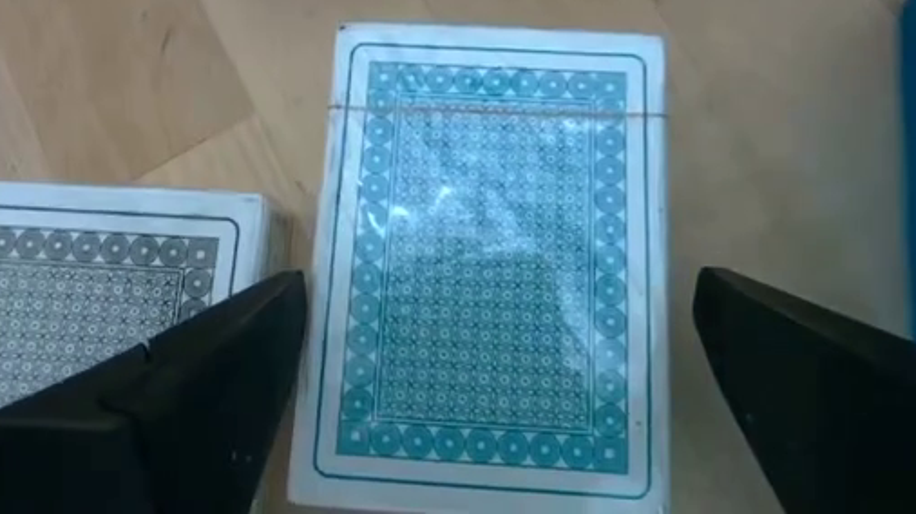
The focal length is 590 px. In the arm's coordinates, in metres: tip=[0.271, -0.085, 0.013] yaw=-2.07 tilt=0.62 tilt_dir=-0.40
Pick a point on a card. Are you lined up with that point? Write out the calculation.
Card: at (486, 386)
Spot straight below the gripper: (499, 289)
Gap right in the picture ≈ -0.003 m
Gap up in the picture ≈ -0.016 m
Picture right, in the arm's axes = (cos(yaw), sin(yaw)) = (cos(-2.07), sin(-2.07)) = (-0.479, -0.878)
Picture up, in the arm's axes = (-sin(yaw), cos(yaw)) = (0.878, -0.479)
Move = gap right × picture right + gap up × picture up = -0.003 × (-0.479, -0.878) + (-0.016) × (0.878, -0.479) = (-0.013, 0.010) m
New position = tip + move = (0.271, -0.085) + (-0.013, 0.010) = (0.258, -0.075) m
Distance to move = √((-0.013)² + 0.010²) = 0.016 m
Lined up (within 0.02 m)? 0.016 < 0.02, so yes
